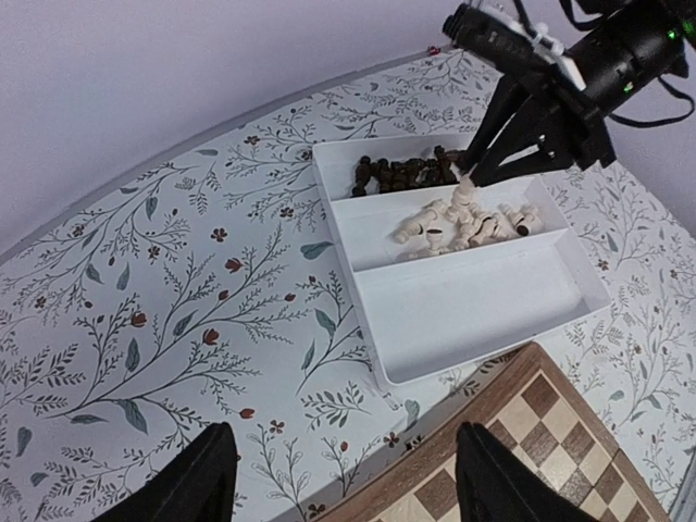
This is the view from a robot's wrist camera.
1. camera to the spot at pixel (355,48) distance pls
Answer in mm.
The spot at pixel (355,48) sits about 541 mm away.
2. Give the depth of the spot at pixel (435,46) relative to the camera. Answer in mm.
I'd estimate 662 mm.
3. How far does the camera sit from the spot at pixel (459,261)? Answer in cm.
35.3 cm.
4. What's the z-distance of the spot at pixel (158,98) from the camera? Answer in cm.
Approximately 38.0 cm.
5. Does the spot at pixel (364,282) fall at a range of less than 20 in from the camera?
Yes.
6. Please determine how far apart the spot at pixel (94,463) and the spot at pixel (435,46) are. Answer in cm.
Somewhere around 84.3 cm.
